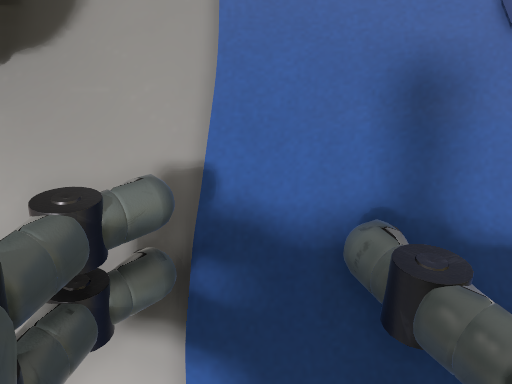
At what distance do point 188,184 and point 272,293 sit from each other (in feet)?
0.160

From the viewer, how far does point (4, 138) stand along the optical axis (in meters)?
0.163

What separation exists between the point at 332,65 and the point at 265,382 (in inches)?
4.49

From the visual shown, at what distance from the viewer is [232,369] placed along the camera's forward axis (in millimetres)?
133

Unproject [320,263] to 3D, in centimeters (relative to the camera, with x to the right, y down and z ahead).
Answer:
(2.1, 2.3, 14.1)

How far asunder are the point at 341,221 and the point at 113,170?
83 mm

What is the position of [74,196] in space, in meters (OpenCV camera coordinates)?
(-0.042, 0.001, 0.102)

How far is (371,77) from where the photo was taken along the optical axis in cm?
16.4

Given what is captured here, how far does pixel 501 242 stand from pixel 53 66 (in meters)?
0.176

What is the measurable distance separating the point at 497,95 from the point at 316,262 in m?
0.093

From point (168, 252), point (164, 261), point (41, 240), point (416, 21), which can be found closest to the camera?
point (41, 240)

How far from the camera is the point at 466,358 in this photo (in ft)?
0.279

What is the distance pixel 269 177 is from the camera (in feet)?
0.501

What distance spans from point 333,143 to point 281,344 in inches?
2.76

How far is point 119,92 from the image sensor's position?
16.8 centimetres

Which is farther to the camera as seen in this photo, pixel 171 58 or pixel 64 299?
pixel 171 58

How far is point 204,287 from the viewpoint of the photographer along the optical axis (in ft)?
0.456

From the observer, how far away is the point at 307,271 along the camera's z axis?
140 mm

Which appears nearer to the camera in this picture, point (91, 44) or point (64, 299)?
point (64, 299)

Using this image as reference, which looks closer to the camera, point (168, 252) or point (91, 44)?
point (168, 252)

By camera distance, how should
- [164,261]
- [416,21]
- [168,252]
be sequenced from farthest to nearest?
1. [416,21]
2. [168,252]
3. [164,261]

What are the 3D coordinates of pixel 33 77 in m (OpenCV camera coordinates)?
(-0.087, -0.045, 0.171)

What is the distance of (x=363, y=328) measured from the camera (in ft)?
0.449
